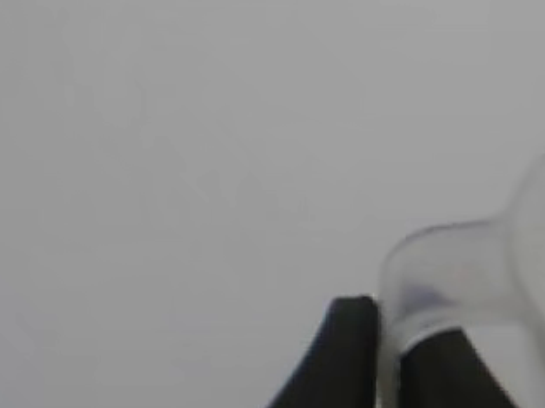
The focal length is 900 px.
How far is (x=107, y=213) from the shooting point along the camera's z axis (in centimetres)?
44.5

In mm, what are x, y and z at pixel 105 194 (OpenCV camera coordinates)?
(-79, -5, 445)

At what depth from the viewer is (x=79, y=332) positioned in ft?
1.482

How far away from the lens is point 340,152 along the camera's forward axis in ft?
1.421

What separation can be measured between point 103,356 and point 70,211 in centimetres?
7.1

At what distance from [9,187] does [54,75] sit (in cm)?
5.7

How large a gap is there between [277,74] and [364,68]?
42 millimetres

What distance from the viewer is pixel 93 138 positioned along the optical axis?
0.443 meters

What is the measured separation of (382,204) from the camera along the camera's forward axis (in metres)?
0.427

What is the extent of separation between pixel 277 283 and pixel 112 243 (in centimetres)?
8.1

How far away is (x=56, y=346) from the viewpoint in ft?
1.487

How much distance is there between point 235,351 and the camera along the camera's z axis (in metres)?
0.442

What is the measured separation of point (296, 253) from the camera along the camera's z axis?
0.436m

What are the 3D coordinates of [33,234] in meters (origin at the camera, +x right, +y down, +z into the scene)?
(-0.112, 0.014, 0.450)

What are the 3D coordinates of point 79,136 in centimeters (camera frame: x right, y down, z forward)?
(-9.1, -3.2, 44.3)

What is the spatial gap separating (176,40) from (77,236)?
0.104m

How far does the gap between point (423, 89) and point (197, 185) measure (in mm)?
118

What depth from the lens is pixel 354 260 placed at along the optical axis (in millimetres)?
430
